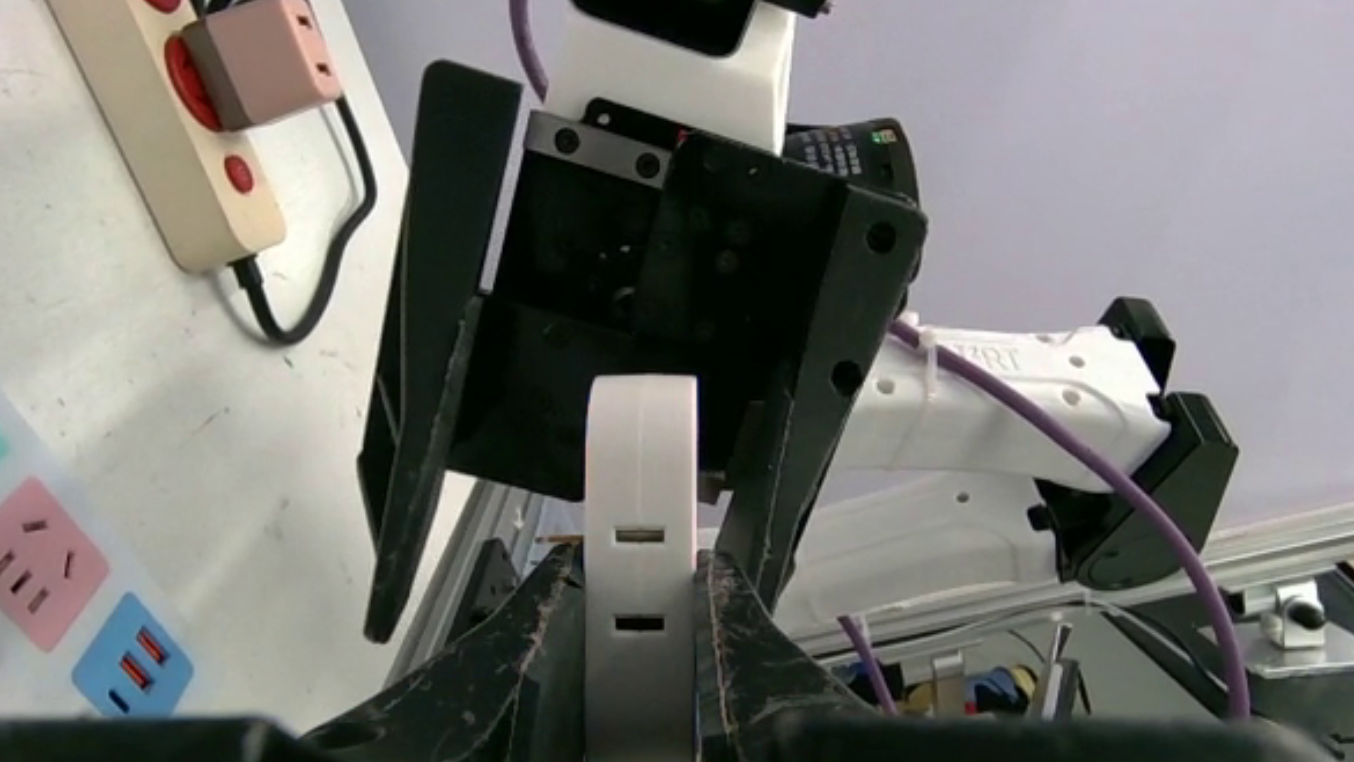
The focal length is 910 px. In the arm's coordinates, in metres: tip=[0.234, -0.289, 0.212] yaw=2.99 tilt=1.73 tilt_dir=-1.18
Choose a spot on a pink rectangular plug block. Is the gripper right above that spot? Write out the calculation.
Pink rectangular plug block: at (31, 559)
Spot straight below the gripper: left of the image
Gap right in the image ~ -0.018 m (measured in the arm's xy plane; from this camera angle, the point appears right of the landing spot)
Gap up in the image ~ 0.071 m
Image right, in the arm's axes = (cos(yaw), sin(yaw)) = (cos(2.99), sin(2.99)) = (-0.989, 0.151)
Image up, in the arm's axes = (-sin(yaw), cos(yaw)) = (-0.151, -0.989)
Move = gap right * image right + gap up * image up = -0.018 * (-0.989, 0.151) + 0.071 * (-0.151, -0.989) = (0.007, -0.073) m
New position = tip + move = (0.234, -0.289) + (0.007, -0.073) = (0.241, -0.362) m
Length of the move = sqrt(0.007**2 + (-0.073)**2) = 0.073 m
Lined up (within 0.02 m)? 0.073 >= 0.02, so no
